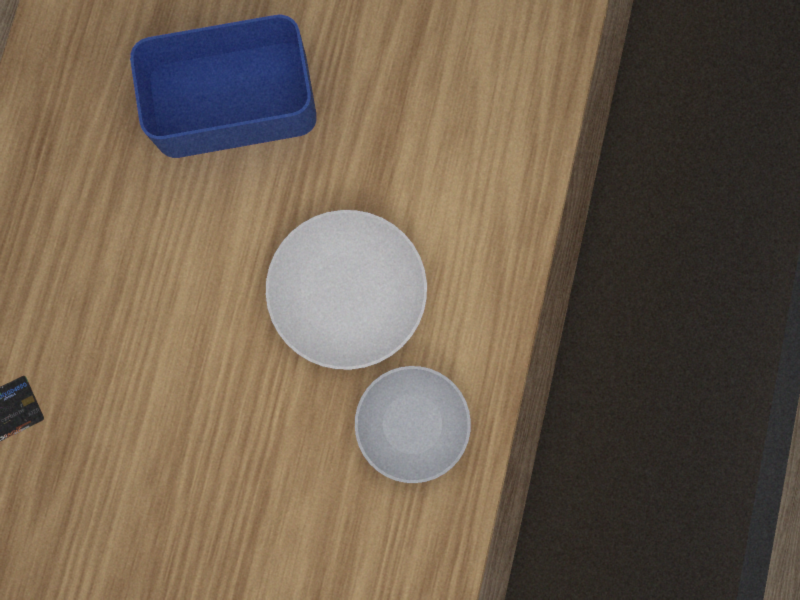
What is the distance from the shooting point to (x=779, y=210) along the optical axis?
784mm

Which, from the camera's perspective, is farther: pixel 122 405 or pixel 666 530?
pixel 122 405

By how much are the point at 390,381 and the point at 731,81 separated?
52.9 centimetres

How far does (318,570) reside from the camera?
0.94 m

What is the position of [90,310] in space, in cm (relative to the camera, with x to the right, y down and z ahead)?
(-33.9, 1.2, 97.5)

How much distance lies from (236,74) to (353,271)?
263 mm

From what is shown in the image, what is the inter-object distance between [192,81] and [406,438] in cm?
46.7

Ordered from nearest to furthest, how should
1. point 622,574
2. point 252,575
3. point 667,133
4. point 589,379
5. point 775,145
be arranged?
1. point 775,145
2. point 252,575
3. point 622,574
4. point 667,133
5. point 589,379

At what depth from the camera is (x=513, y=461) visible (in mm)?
1833

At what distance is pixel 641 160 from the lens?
1.45 meters

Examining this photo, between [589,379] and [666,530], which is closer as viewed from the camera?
[666,530]

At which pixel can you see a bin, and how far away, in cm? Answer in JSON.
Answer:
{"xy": [223, 86], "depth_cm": 100.6}

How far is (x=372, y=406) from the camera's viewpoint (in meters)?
0.94

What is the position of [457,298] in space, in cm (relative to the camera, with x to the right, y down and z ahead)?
(6.3, -0.2, 97.5)

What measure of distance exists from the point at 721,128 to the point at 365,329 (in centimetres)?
47.3

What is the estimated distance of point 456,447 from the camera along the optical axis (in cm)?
93.0

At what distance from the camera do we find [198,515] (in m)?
0.94

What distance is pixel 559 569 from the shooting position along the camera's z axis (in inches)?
52.90
